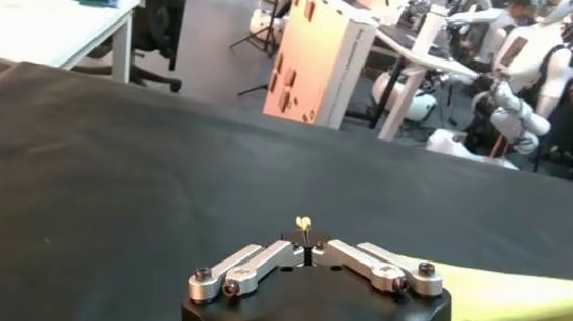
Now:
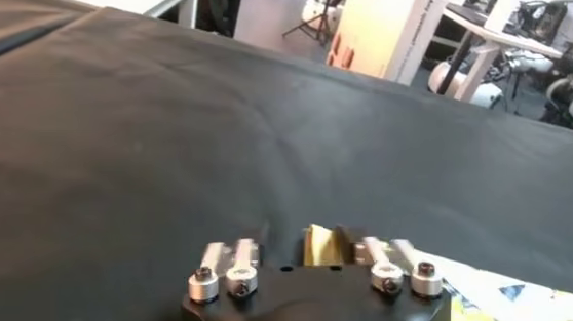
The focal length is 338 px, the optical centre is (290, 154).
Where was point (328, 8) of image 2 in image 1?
[274, 20]
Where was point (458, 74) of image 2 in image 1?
[397, 84]
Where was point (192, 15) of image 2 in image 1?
[127, 43]
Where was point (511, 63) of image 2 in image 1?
[441, 77]
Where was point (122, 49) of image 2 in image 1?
[37, 117]
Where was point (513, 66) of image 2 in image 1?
[443, 80]
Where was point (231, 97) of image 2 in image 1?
[151, 165]
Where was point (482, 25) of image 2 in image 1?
[410, 48]
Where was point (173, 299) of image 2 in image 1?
out of view
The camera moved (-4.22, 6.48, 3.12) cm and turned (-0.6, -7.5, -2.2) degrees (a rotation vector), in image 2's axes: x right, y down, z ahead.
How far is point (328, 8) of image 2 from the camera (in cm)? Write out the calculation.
Match in image 1: (274, 20)
Lens distortion: small
Corrected for the turn = (274, 20) rotated by (0.6, 7.5, 2.2) degrees = (324, 16)
Disparity in y = 16 − 8 = 8 px, too small to triangulate
Depth ≈ 347.6 cm
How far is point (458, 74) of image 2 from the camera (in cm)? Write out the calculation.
Match in image 1: (397, 84)
Lens distortion: small
Corrected for the turn = (397, 84) rotated by (0.6, 7.5, 2.2) degrees = (451, 82)
Disparity in y = 82 − 74 = 8 px, too small to triangulate
Depth ≈ 267.5 cm
